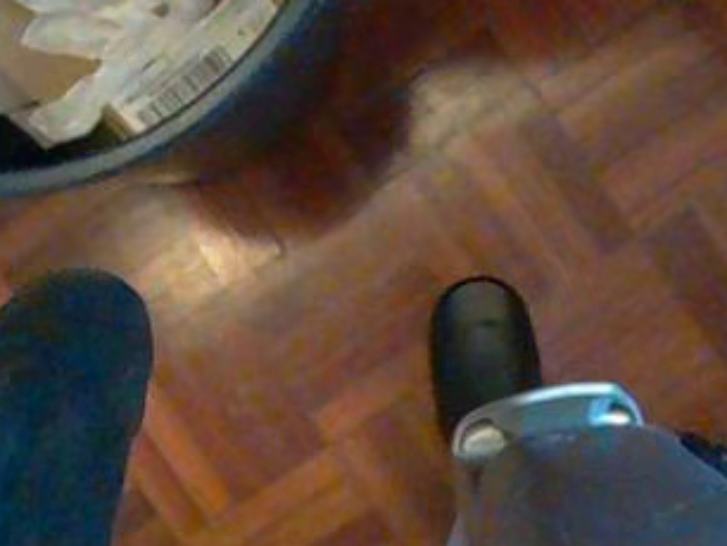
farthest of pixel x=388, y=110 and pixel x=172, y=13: pixel x=388, y=110
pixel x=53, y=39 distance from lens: 49.7 cm
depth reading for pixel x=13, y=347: 7.7 cm
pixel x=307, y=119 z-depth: 63.3 cm
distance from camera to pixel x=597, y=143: 62.2 cm
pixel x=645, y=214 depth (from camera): 61.9 cm
